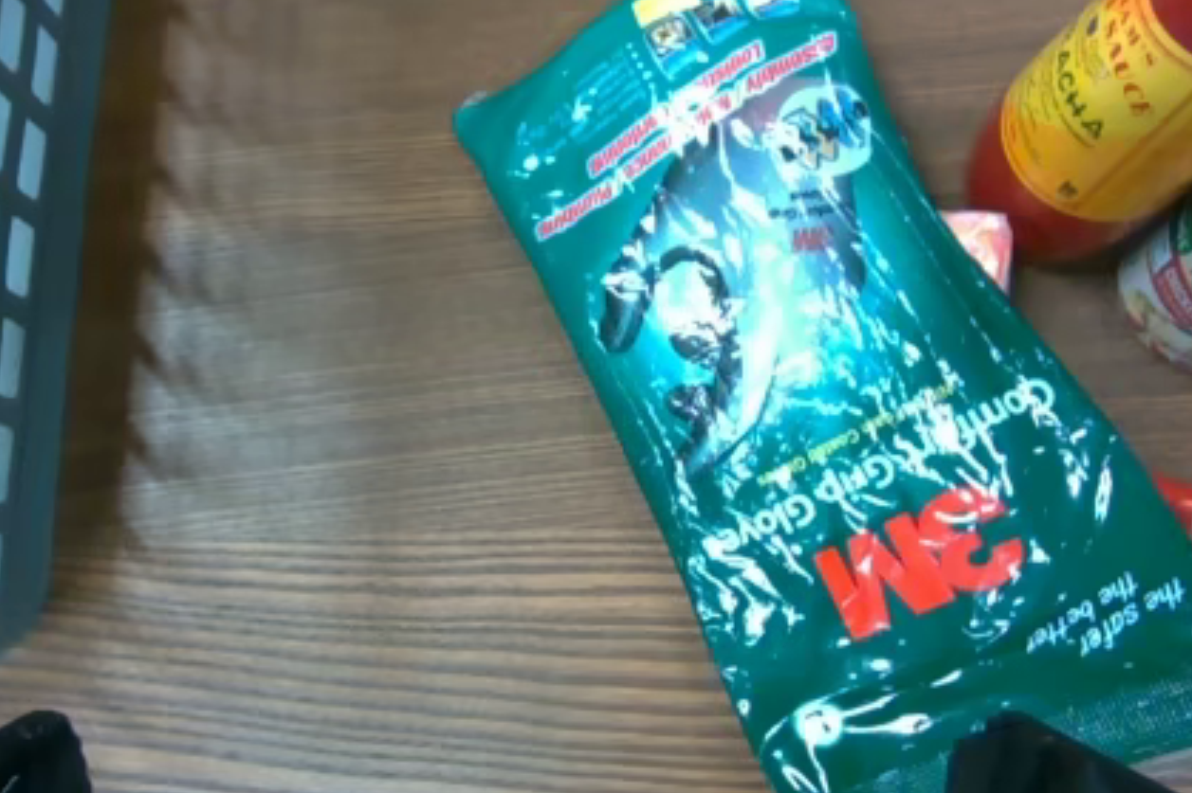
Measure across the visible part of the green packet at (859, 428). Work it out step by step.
Actual span ~ 12.6 cm
Endpoints: (673, 550), (1023, 322)
Span in the image = sqrt((1023 - 673)**2 + (550 - 322)**2) = 418 px
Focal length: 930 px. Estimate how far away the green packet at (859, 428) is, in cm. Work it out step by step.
Depth = focal length * actual span / span in the image = 930 * 12.6 / 418 = 28.0 cm
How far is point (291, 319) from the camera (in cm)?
35.8
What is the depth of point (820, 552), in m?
0.29
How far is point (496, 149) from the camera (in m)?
0.34
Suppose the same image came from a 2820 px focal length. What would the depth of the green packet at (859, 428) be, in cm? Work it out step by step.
Depth = focal length * actual span / span in the image = 2820 * 12.6 / 418 = 85.0 cm
